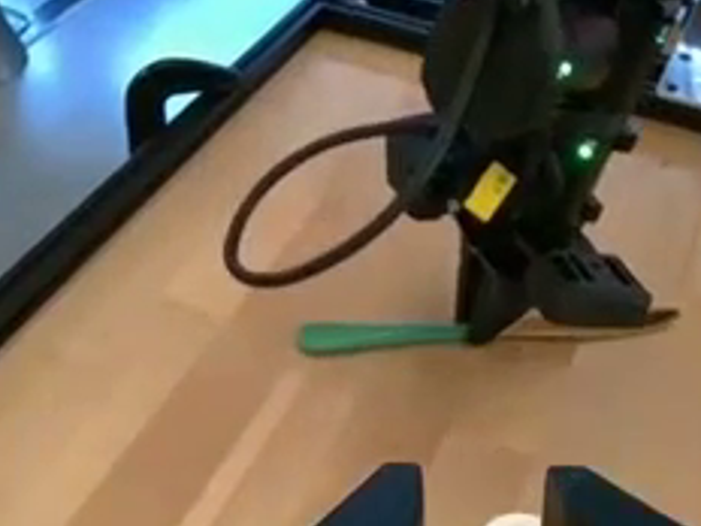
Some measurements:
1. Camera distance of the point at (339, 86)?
76.1 cm
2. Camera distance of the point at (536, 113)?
40.0 cm
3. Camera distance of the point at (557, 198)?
47.8 cm
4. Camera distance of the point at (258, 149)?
69.1 cm
